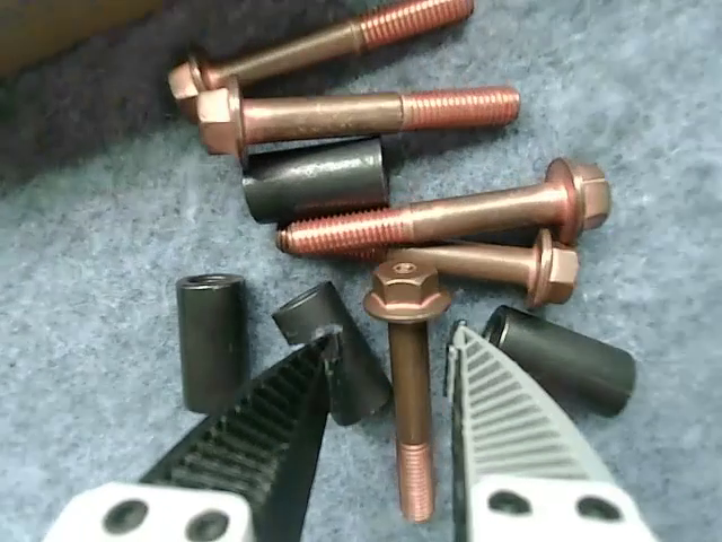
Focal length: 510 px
[request] Distance of pixel x=150, y=483 from the lens in centimeters? Just the number.
[reply] 8.1
[request] Find the real distance, not the image one, between pixel x=150, y=483 and pixel x=556, y=88. Give it in centimeters. Just the number.
[reply] 12.2
[request] Is pixel x=556, y=88 more than 20 cm from where the picture was taken?
[reply] No.
[request] What's the depth to pixel x=719, y=157 in centimeters? Just the number.
[reply] 12.5
[request] How far back from the lens is pixel x=194, y=313 in centimeters? Just the number.
[reply] 12.7
[request] What is the distance between the camera and pixel x=188, y=36 in centimeters? Just the number.
[reply] 13.3
